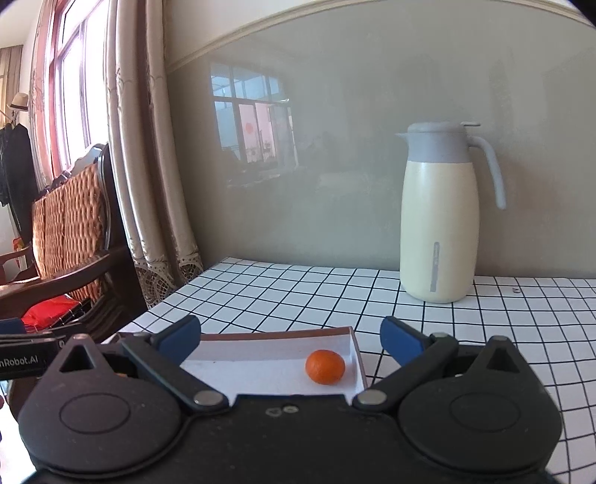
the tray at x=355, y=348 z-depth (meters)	0.284
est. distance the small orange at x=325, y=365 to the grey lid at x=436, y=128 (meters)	0.333
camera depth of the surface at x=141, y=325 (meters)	0.435
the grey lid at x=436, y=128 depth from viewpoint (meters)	0.314
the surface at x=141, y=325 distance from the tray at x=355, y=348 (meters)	0.372
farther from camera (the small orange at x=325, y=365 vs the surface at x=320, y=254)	surface at x=320, y=254
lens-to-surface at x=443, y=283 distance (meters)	0.372
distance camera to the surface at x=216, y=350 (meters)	0.334
